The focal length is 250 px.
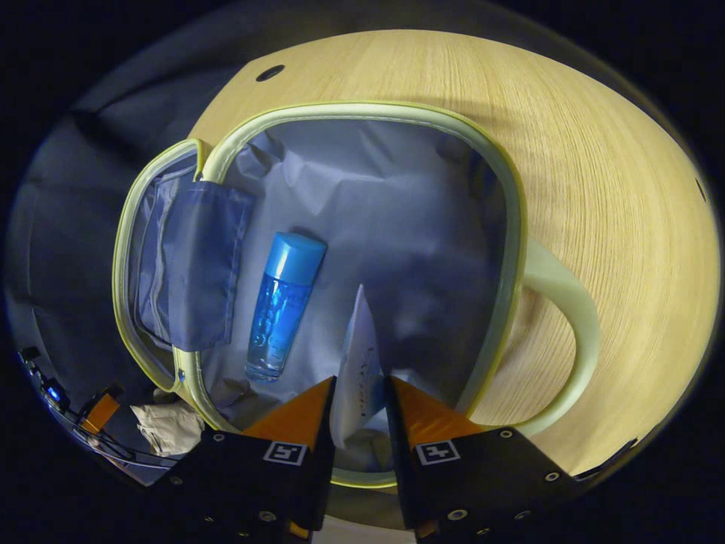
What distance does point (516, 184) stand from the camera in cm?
9.6

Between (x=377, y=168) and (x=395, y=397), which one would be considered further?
(x=377, y=168)

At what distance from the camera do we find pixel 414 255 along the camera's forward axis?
0.17 metres

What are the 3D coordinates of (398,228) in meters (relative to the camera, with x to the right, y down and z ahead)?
(0.026, -0.035, 0.170)

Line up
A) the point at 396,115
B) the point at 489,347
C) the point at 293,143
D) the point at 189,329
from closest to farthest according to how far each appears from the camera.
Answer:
the point at 489,347
the point at 396,115
the point at 189,329
the point at 293,143

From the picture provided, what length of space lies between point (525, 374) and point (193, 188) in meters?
0.34

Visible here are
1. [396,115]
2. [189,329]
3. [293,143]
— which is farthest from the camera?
[293,143]

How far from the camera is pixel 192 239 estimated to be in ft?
0.51

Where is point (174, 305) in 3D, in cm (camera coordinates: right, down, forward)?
(-15.2, 3.0, 15.1)

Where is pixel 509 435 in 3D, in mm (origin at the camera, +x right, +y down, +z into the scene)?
(54, 66, 55)

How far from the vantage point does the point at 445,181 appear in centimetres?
15.4

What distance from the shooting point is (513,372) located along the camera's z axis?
171mm

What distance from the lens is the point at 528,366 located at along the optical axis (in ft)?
0.55

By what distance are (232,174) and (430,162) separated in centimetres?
16.7

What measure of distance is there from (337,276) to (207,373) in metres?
0.16

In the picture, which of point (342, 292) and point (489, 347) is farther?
point (342, 292)

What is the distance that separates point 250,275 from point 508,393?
27.4 cm

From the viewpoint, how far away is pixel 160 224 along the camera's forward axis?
23.5 centimetres

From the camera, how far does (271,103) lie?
24.4 cm

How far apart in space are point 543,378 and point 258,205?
33.4 centimetres

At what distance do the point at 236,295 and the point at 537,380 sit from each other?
11.88 inches

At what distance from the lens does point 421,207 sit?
0.542ft

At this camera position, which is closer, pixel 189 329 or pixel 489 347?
pixel 489 347
